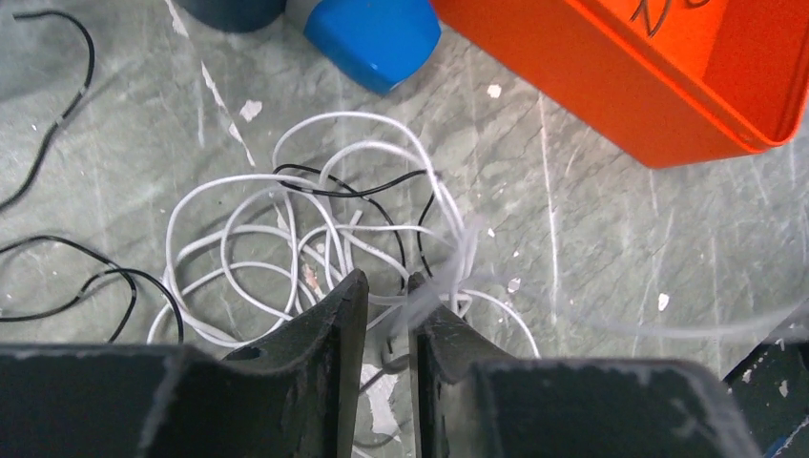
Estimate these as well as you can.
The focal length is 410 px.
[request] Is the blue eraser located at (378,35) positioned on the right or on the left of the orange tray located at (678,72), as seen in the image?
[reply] left
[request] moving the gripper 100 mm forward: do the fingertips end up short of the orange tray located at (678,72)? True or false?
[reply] False
